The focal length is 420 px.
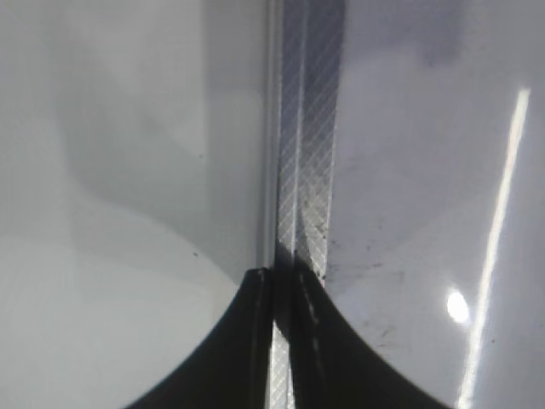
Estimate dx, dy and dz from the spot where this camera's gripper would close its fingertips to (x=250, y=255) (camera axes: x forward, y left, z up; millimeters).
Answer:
(4, 9, 16)

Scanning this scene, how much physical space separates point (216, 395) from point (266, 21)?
81 mm

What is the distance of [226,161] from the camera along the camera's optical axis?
11.3 centimetres

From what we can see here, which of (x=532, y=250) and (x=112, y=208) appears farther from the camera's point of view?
(x=532, y=250)

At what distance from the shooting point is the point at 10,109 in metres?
0.097

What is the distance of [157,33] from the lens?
98 millimetres

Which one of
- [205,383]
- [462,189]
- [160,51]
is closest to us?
[205,383]

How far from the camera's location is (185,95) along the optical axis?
0.343 feet

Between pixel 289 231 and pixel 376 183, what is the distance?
1.08 inches

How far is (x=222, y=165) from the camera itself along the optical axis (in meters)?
0.113

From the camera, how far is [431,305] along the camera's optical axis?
13.3 cm

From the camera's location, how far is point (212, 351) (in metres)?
0.077

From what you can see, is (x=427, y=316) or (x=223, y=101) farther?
(x=427, y=316)

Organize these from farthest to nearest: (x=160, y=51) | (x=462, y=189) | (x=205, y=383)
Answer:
(x=462, y=189) → (x=160, y=51) → (x=205, y=383)

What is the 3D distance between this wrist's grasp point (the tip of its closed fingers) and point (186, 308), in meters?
0.029

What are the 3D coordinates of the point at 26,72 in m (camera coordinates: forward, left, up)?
(0.095, 0.055, 0.027)

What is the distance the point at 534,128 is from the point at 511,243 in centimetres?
3.6

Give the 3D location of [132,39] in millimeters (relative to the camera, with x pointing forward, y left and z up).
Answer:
(98, 32, 35)

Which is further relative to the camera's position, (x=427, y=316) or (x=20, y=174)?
(x=427, y=316)

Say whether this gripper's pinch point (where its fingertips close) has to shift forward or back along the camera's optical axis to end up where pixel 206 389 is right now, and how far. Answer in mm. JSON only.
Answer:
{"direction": "back", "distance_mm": 55}

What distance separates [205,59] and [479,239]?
9.5 cm

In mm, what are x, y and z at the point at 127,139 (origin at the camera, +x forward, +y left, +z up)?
(105, 36, 13)

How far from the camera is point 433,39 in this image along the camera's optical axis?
105mm

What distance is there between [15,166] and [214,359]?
0.068 metres

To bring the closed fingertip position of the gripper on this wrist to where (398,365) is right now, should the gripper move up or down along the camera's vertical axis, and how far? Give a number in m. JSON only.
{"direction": "down", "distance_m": 0.023}

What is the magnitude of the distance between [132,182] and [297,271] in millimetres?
50

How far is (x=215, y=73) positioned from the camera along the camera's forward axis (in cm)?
10.4
